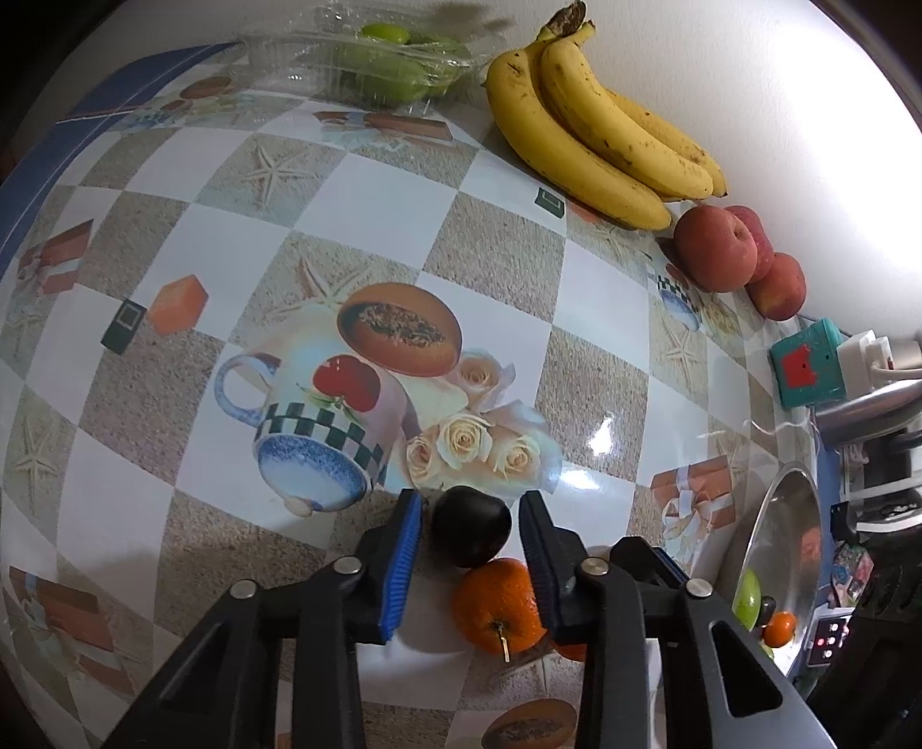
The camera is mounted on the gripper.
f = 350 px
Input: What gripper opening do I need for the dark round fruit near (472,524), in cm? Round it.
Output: 3 cm.
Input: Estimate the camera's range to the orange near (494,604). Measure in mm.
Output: 102 mm.
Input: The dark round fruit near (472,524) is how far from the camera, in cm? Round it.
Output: 11 cm.
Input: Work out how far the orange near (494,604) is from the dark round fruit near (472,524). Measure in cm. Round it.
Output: 3 cm.
